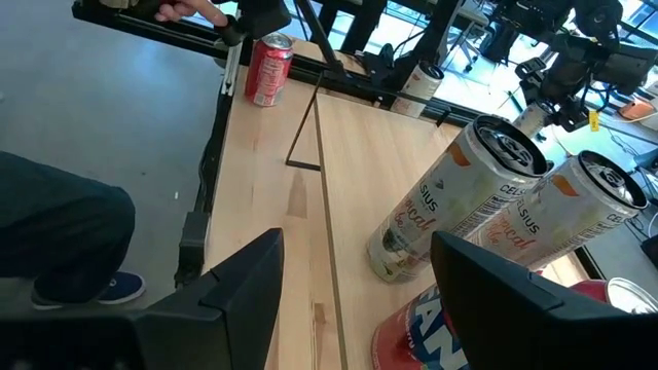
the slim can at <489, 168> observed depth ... 19.6 cm
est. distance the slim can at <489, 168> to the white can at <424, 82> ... 46.2 cm
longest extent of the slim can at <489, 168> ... 15.4 cm
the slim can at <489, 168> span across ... 5.1 cm
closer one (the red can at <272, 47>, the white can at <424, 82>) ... the red can
